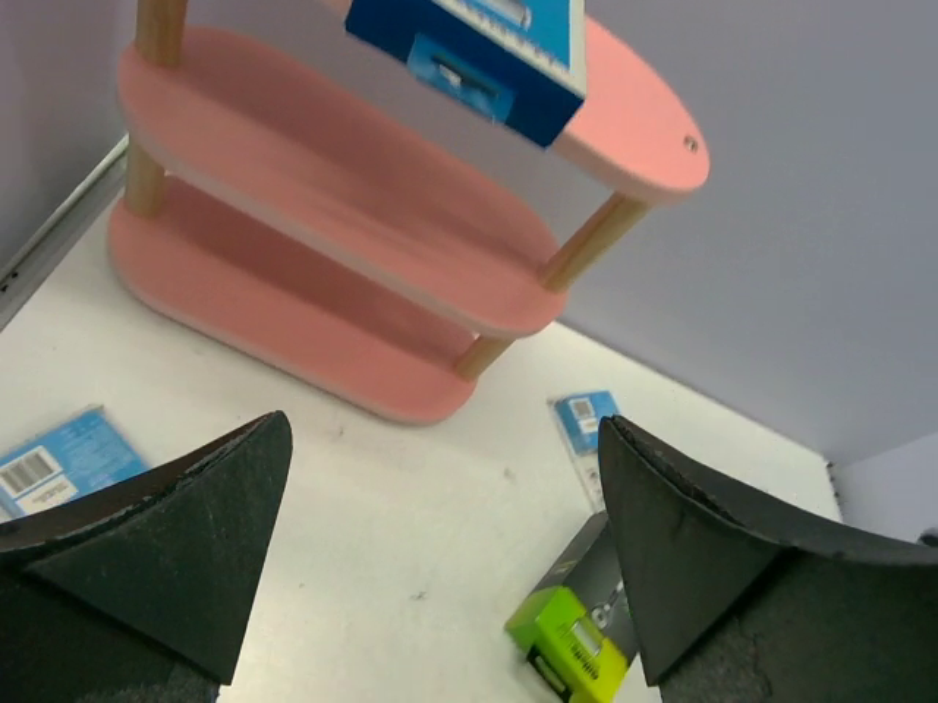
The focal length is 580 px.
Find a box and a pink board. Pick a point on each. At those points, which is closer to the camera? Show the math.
Box: at (506, 57), depth ≈ 25.4 cm
Pink board: at (202, 264), depth ≈ 54.3 cm
Comparison: 25.4 < 54.3
Answer: box
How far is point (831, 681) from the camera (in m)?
0.06
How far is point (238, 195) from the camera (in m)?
0.40
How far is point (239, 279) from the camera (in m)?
0.56
